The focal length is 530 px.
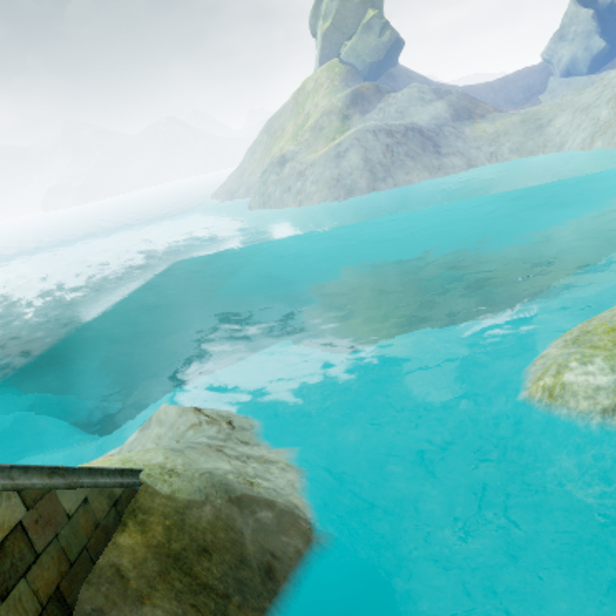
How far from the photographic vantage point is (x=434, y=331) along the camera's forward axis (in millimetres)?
13421

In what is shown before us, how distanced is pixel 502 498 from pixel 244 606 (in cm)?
399

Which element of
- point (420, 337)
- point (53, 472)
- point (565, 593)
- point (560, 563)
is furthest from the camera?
point (420, 337)

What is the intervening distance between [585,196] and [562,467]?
1223 inches

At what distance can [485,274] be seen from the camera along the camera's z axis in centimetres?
3004

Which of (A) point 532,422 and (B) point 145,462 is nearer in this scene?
(B) point 145,462

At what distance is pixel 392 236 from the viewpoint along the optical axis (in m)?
35.9

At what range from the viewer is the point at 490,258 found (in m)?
31.6

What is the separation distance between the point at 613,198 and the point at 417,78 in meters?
42.1

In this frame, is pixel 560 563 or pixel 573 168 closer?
pixel 560 563

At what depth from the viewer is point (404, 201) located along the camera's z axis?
39.3m

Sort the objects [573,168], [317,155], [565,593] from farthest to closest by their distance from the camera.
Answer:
[317,155] > [573,168] > [565,593]

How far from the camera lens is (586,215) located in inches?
1160

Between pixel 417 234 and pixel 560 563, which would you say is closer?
pixel 560 563

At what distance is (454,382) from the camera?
10.5m

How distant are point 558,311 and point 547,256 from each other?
1730cm

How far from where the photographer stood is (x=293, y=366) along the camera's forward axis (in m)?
13.4

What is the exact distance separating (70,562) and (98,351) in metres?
36.6

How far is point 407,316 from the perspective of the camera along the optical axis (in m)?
29.8

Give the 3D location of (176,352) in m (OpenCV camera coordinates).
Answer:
(-9.49, 3.42, 38.90)

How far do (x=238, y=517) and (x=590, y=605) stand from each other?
13.4 ft

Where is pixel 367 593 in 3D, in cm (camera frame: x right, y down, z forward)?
(75, 357, 624)

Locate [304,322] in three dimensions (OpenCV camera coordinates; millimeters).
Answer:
(-157, 1064, 33340)
